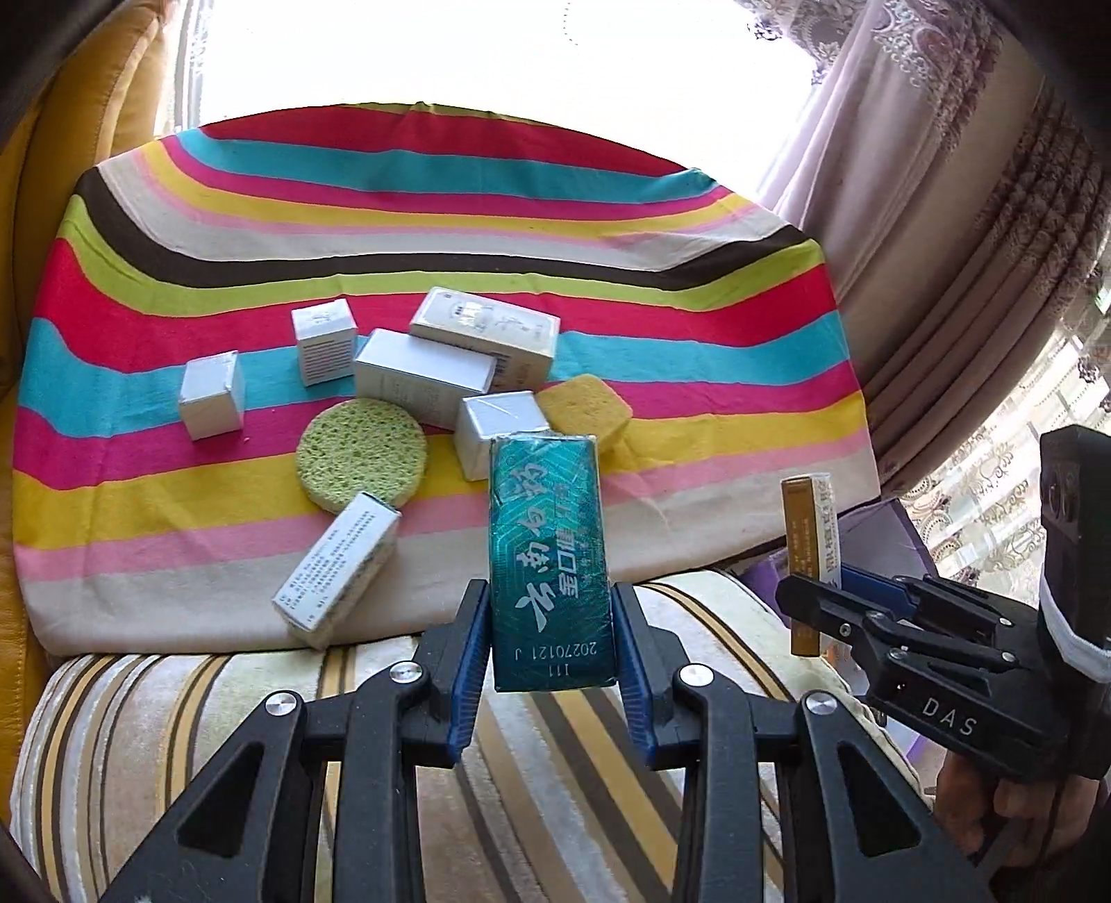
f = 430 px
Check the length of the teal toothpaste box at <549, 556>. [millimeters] approx. 68 mm
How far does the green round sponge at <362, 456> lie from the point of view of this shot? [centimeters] approx. 22.6 cm
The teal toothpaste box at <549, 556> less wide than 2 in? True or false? true
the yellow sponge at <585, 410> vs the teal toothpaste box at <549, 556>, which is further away the yellow sponge
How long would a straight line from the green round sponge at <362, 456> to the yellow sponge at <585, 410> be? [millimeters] approx. 139 mm
